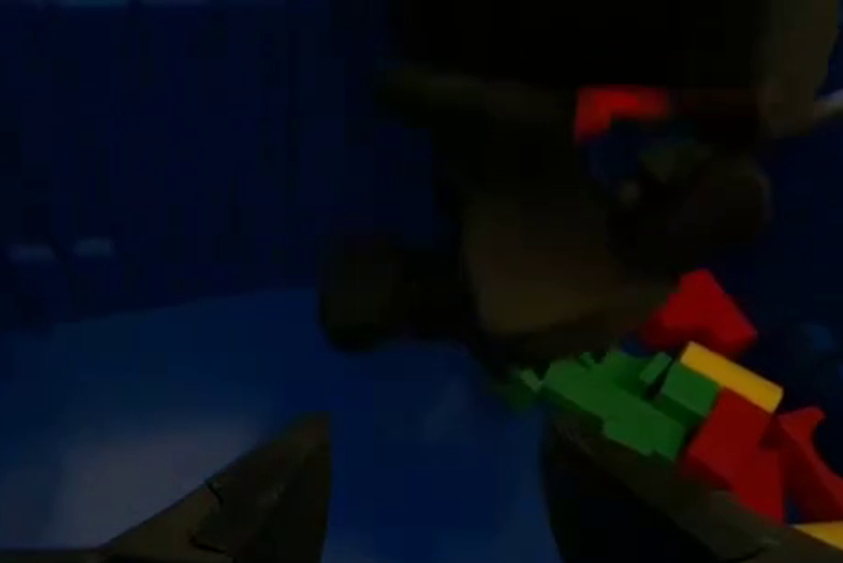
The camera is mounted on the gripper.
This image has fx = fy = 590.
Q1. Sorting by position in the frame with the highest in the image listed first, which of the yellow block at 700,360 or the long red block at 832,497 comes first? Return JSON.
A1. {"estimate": "the yellow block"}

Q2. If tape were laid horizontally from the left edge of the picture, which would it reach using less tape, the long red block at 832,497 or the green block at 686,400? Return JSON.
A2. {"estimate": "the green block"}

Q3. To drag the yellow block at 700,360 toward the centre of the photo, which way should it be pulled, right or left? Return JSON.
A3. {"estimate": "left"}

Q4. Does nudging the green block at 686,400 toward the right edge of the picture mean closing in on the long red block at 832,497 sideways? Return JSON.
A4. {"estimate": "yes"}

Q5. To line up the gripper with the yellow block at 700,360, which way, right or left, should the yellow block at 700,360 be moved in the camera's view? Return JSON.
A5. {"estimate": "left"}

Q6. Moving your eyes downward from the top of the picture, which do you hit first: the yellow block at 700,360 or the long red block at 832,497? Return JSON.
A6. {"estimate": "the yellow block"}

